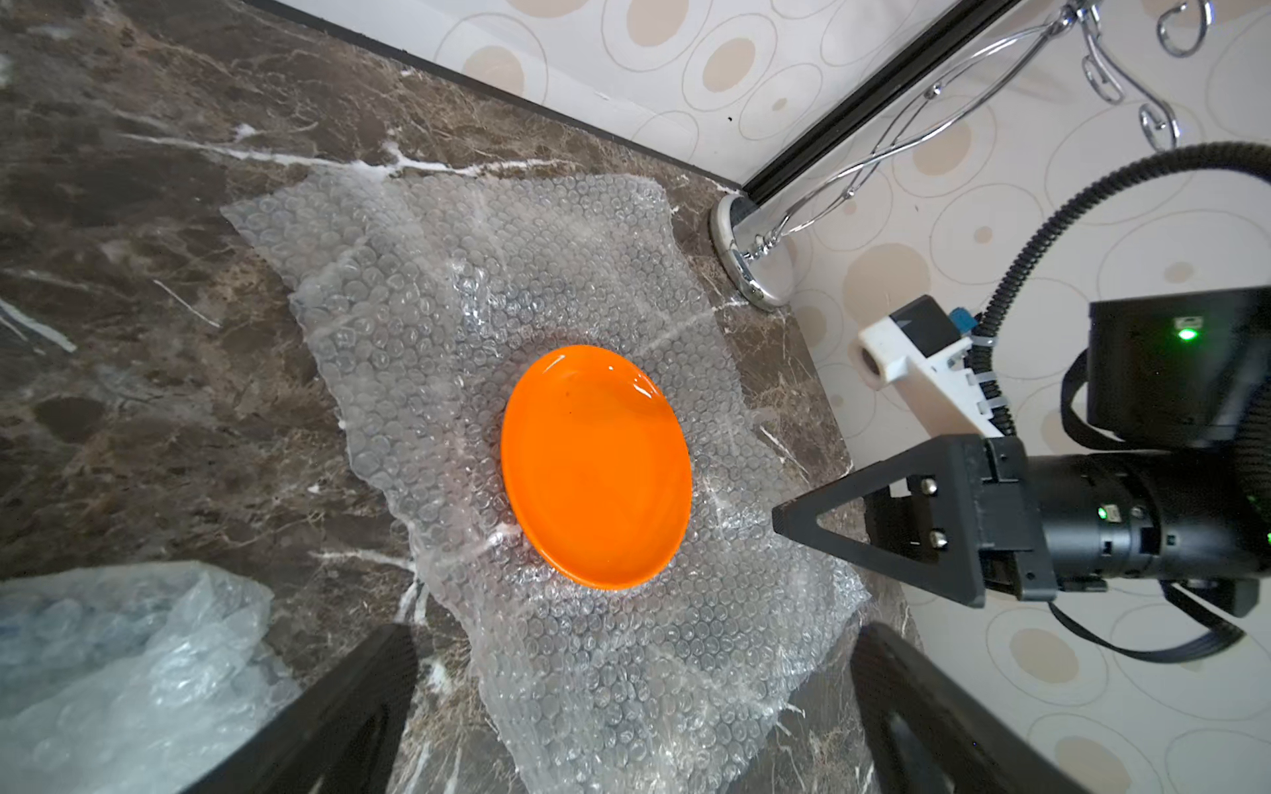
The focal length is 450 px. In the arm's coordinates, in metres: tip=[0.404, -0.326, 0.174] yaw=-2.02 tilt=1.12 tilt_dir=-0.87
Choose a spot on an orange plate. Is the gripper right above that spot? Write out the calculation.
Orange plate: pixel (598, 472)
Going straight down, the gripper lands at: (402, 652)
Error right in the image ≈ 0.103 m
Error up in the image ≈ 0.102 m
Image right, in the arm's axes = (cos(yaw), sin(yaw)) = (cos(-2.02), sin(-2.02)) = (-0.434, -0.901)
Image up, in the arm's axes = (-sin(yaw), cos(yaw)) = (0.901, -0.434)
Move = error right × image right + error up × image up = 0.103 × (-0.434, -0.901) + 0.102 × (0.901, -0.434) = (0.047, -0.137) m
Target = tip + move = (0.404, -0.326) + (0.047, -0.137) = (0.451, -0.463) m
Length of the move = √(0.047² + (-0.137)²) = 0.145 m
Lined up (within 0.02 m)? 0.145 ≥ 0.02, so no
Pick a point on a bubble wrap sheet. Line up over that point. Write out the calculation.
Bubble wrap sheet: pixel (447, 276)
Going straight down, the gripper lands at: (402, 652)
Error right in the image ≈ -0.020 m (as if seen from straight overhead; perspective puts the point's pixel right of the landing spot)
Error up in the image ≈ 0.196 m
Image right, in the arm's axes = (cos(yaw), sin(yaw)) = (cos(-2.02), sin(-2.02)) = (-0.434, -0.901)
Image up, in the arm's axes = (-sin(yaw), cos(yaw)) = (0.901, -0.434)
Move = error right × image right + error up × image up = -0.020 × (-0.434, -0.901) + 0.196 × (0.901, -0.434) = (0.185, -0.067) m
Target = tip + move = (0.404, -0.326) + (0.185, -0.067) = (0.589, -0.393) m
Length of the move = √(0.185² + (-0.067)²) = 0.197 m
Already lined up (within 0.02 m)? 0.197 ≥ 0.02, so no
